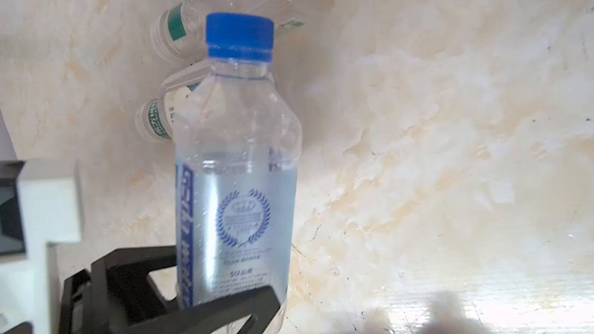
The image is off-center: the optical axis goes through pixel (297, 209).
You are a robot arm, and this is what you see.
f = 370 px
Determine the 3D coordinates of the blue-labelled bottle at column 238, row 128 in the camera frame, defined as x forward, y left, z up, and express them in cm.
[16.2, 2.1, 2.9]
